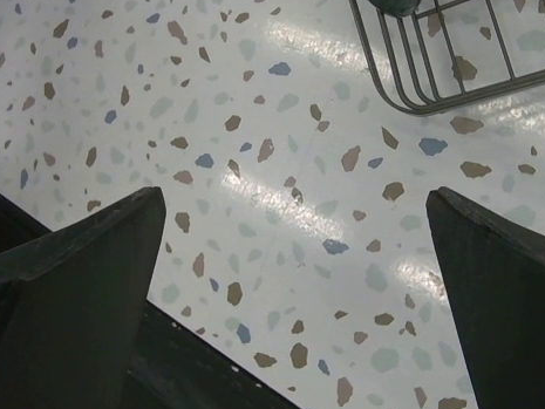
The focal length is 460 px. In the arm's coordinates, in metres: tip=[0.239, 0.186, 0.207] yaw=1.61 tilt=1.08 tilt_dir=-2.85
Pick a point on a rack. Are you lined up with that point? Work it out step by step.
Rack: at (422, 73)
Going straight down, the gripper lands at: (413, 202)
Error right in the image ≈ 0.011 m
Error up in the image ≈ 0.092 m
Image right, in the arm's axes = (cos(yaw), sin(yaw)) = (cos(1.61), sin(1.61)) = (-0.039, 0.999)
Image up, in the arm's axes = (-sin(yaw), cos(yaw)) = (-0.999, -0.039)
Move = error right × image right + error up × image up = 0.011 × (-0.039, 0.999) + 0.092 × (-0.999, -0.039) = (-0.092, 0.007) m
New position = tip + move = (0.239, 0.186) + (-0.092, 0.007) = (0.147, 0.193) m
Length of the move = √((-0.092)² + 0.007²) = 0.092 m
Lined up (within 0.02 m)? 0.092 ≥ 0.02, so no
